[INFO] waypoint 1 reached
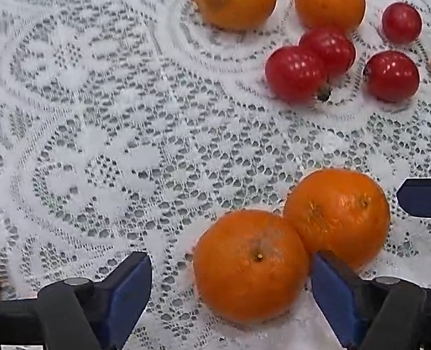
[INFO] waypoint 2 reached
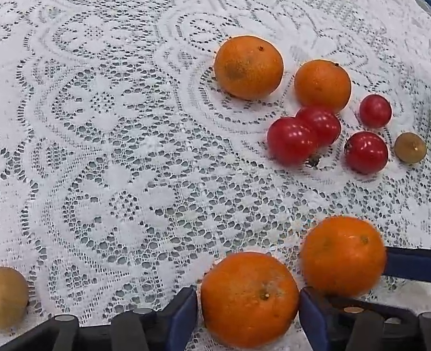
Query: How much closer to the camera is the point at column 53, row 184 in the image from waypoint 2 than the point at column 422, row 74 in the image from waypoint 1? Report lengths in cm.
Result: 10.5 centimetres
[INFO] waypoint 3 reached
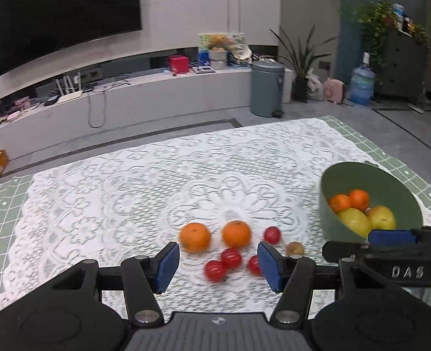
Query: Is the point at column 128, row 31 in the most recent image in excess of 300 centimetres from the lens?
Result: nope
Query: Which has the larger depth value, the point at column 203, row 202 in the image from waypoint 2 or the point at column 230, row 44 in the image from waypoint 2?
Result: the point at column 230, row 44 in the image from waypoint 2
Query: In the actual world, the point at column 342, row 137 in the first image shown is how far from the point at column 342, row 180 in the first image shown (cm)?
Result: 6.3 centimetres
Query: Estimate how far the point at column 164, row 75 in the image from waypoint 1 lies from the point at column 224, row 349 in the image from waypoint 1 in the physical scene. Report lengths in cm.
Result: 14.1 centimetres
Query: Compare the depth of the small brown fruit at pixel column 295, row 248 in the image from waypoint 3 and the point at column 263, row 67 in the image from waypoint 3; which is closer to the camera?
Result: the small brown fruit at pixel column 295, row 248 in the image from waypoint 3
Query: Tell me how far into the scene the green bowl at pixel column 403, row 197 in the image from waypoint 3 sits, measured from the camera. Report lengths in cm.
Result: 33.7 centimetres
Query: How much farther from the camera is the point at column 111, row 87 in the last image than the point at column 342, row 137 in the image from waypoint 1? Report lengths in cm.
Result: 129.2 centimetres
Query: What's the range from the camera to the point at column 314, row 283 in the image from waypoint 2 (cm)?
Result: 17.1 centimetres
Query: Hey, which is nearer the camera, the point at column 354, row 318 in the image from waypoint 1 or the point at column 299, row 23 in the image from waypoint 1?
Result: the point at column 354, row 318 in the image from waypoint 1
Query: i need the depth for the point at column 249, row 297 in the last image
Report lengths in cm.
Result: 28.6 centimetres
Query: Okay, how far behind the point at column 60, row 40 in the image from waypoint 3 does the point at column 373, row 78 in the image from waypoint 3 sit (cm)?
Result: 73.1 centimetres
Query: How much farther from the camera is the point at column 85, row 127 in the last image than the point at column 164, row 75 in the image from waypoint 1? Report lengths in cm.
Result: 133.4 centimetres
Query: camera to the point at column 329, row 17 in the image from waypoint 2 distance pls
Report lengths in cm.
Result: 38.0 centimetres
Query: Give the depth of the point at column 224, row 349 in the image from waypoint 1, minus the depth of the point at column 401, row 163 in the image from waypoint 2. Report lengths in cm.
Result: -9.7 centimetres
